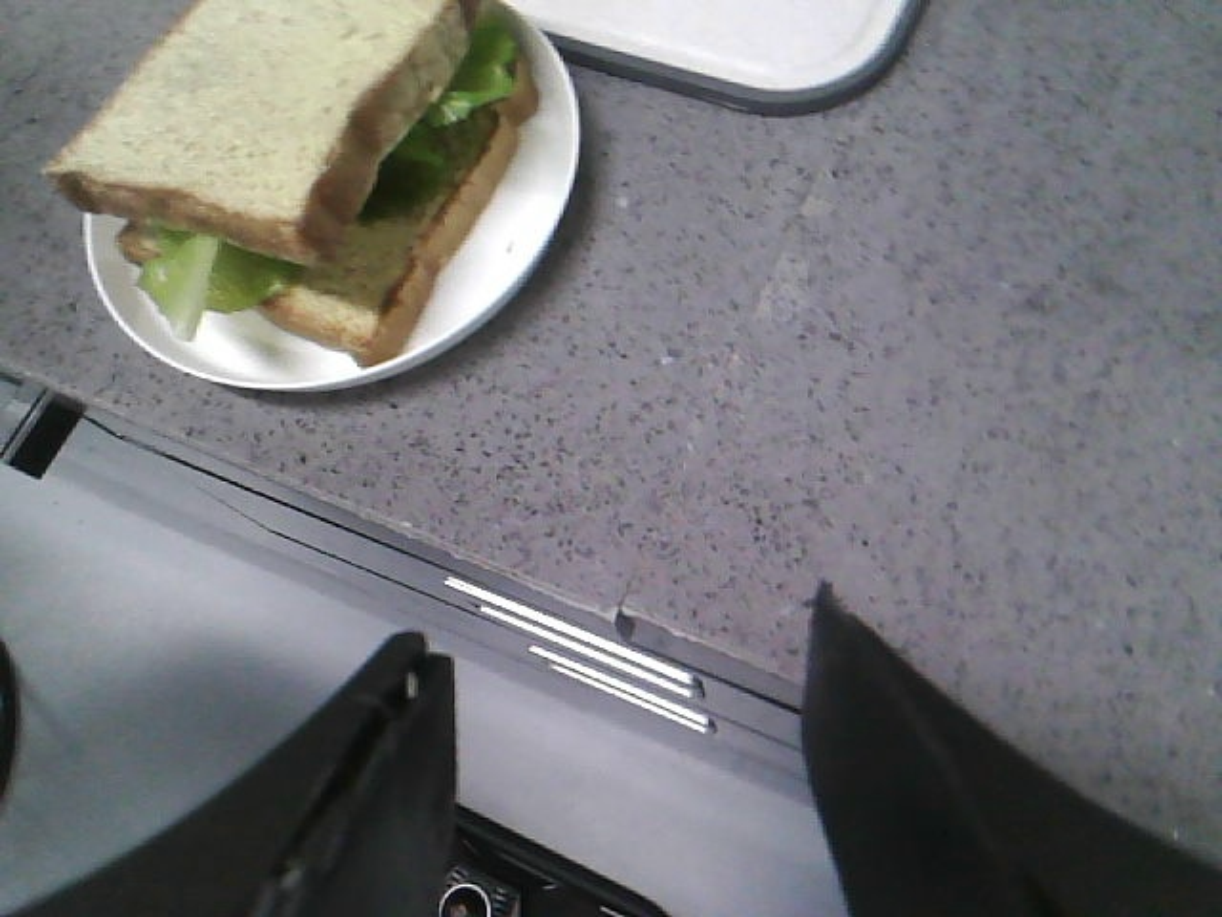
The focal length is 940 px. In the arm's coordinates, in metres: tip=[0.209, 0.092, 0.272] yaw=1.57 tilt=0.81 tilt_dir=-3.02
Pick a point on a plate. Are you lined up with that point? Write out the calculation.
Plate: at (487, 230)
Spot straight below the gripper: (755, 860)
Gap right in the picture ~ -0.066 m
Gap up in the picture ~ 0.194 m
Picture right, in the arm's axes = (cos(yaw), sin(yaw)) = (cos(1.57), sin(1.57)) = (0.001, 1.000)
Picture up, in the arm's axes = (-sin(yaw), cos(yaw)) = (-1.000, 0.001)
Move = gap right * picture right + gap up * picture up = -0.066 * (0.001, 1.000) + 0.194 * (-1.000, 0.001) = (-0.194, -0.066) m
New position = tip + move = (0.209, 0.092) + (-0.194, -0.066) = (0.015, 0.026) m
Length of the move = sqrt((-0.194)**2 + (-0.066)**2) = 0.205 m
Lined up (within 0.02 m)? 0.205 >= 0.02, so no
